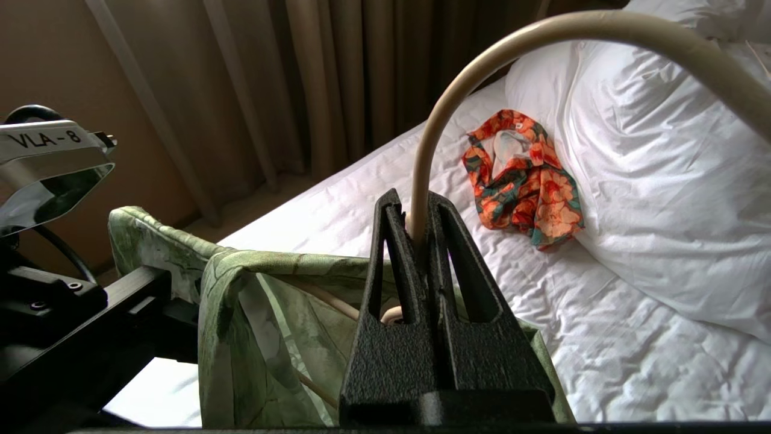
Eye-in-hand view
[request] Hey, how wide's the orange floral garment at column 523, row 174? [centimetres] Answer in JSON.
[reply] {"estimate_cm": 23.7}
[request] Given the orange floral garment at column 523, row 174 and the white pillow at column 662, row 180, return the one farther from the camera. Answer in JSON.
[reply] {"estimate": "orange floral garment"}
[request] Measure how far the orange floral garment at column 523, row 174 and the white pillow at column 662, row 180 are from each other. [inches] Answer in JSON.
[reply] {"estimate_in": 11.0}
